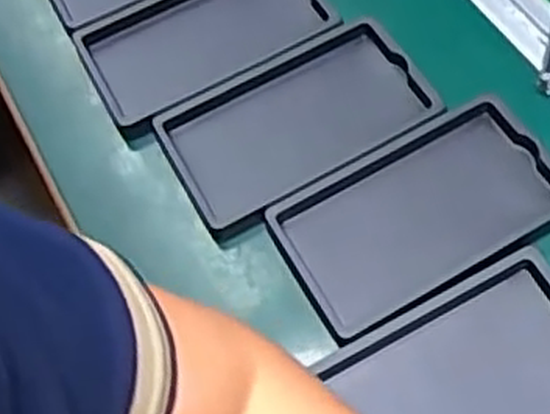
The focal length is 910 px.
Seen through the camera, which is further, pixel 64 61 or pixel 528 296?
pixel 64 61

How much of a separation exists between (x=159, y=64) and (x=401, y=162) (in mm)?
172

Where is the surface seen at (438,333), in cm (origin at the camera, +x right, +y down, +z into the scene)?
(8.6, 6.6, 48.0)

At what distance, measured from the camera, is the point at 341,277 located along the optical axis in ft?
1.80

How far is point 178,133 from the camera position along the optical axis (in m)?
0.56

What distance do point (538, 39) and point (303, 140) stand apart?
166mm

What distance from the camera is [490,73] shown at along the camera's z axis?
0.58m

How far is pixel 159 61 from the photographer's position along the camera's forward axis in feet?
1.96

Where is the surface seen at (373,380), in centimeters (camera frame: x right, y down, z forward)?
(5.0, 8.8, 47.2)

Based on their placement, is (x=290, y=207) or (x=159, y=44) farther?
(x=159, y=44)

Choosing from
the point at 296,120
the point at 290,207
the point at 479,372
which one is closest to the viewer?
the point at 479,372

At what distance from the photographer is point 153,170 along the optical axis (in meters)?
0.56

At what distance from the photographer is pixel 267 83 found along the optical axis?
0.58m

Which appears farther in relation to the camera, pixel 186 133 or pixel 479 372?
pixel 186 133

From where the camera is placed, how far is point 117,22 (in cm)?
60.5

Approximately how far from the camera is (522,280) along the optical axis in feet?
1.59

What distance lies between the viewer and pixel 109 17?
0.60m

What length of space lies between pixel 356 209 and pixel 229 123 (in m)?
0.10

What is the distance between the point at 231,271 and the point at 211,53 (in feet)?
0.50

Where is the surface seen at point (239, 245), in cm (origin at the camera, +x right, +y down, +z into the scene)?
(-2.0, 2.2, 53.2)

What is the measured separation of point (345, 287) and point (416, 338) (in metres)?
0.08

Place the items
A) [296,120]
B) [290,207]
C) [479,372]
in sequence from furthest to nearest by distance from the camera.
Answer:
1. [296,120]
2. [290,207]
3. [479,372]

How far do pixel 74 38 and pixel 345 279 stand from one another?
239 mm
